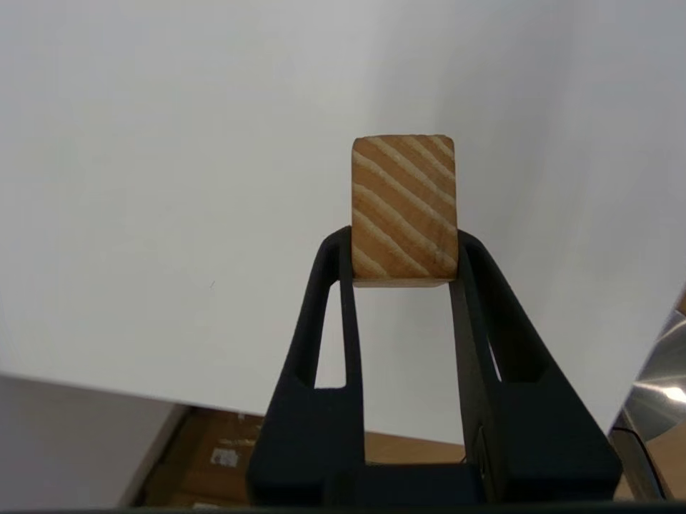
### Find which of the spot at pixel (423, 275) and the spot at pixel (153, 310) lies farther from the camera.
The spot at pixel (153, 310)

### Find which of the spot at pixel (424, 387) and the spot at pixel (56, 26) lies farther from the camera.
The spot at pixel (424, 387)

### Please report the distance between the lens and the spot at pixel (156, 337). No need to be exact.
41 cm

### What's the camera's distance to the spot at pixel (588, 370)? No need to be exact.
36 cm

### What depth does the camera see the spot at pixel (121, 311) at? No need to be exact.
40 cm

